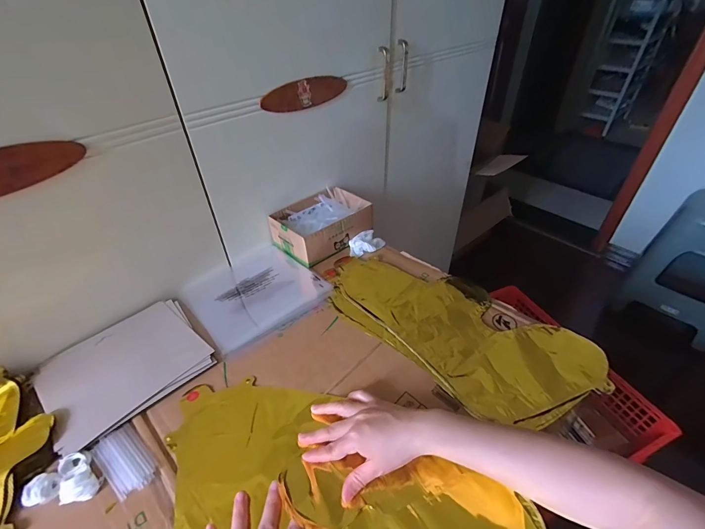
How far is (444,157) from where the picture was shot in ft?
4.451

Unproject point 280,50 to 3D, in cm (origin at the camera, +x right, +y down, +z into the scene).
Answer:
(-16.3, -48.1, 77.1)

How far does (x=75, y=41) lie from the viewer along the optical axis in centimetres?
85.0

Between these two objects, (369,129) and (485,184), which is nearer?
(369,129)

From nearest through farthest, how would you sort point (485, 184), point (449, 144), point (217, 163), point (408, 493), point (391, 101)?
point (408, 493), point (217, 163), point (391, 101), point (449, 144), point (485, 184)

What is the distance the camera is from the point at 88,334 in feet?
1.786

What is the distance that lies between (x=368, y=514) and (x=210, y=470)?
0.186 meters

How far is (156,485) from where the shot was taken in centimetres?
38.7

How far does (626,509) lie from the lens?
293 millimetres

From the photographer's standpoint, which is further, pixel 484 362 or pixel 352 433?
pixel 484 362

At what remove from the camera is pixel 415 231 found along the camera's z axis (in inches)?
62.48

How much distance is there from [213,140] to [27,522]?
23.41 inches

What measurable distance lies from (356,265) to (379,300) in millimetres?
98

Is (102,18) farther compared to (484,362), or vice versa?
(102,18)

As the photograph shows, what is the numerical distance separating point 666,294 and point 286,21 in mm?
1911

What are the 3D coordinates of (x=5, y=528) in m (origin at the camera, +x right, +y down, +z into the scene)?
(-0.359, 0.272, 0.355)

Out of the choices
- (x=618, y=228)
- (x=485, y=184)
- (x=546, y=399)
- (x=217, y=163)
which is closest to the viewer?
(x=546, y=399)

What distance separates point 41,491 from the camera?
1.237 feet

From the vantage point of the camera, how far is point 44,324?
0.508 meters

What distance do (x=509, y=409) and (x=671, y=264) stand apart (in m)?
2.088

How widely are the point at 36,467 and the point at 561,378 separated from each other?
0.676m

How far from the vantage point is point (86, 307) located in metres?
0.546

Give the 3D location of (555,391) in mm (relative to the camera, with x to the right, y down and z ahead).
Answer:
(274, 172, 464)
